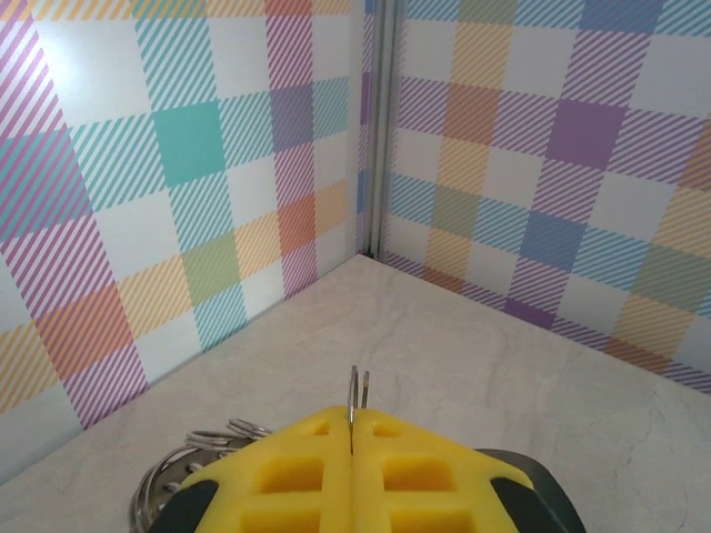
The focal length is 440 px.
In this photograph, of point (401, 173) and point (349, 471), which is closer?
point (349, 471)

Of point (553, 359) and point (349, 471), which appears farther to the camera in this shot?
point (553, 359)

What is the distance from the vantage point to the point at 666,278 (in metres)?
0.634

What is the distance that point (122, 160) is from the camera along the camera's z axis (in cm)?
46.1

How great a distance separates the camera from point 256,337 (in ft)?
2.214

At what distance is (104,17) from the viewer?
1.319ft

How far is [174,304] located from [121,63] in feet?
0.966

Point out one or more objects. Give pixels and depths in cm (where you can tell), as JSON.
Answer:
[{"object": "corner post", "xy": [378, 122], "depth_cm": 79.0}, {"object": "keyring", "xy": [354, 390]}]

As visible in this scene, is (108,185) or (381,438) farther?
(108,185)

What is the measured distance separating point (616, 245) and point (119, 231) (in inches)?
26.95

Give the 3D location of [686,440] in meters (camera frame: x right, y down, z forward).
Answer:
(0.414, 0.212, 0.531)

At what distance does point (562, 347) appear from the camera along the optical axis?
0.673m

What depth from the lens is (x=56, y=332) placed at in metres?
0.464

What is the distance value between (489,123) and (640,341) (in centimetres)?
42.5

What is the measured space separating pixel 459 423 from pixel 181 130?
1.601ft

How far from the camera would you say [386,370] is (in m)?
0.621

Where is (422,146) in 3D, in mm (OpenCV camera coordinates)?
(133, -221, 788)

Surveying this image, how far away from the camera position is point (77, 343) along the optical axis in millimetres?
487
